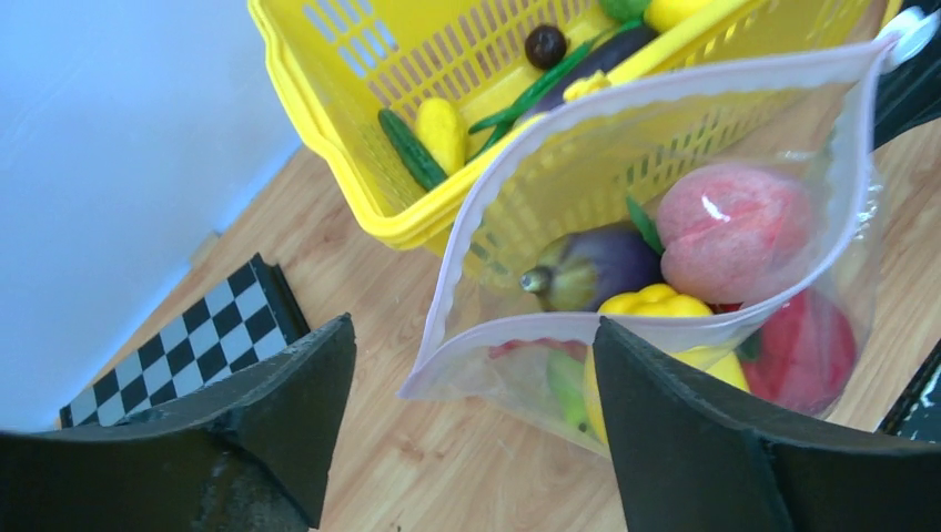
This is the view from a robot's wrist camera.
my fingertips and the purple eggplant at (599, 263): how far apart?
0.121 meters.
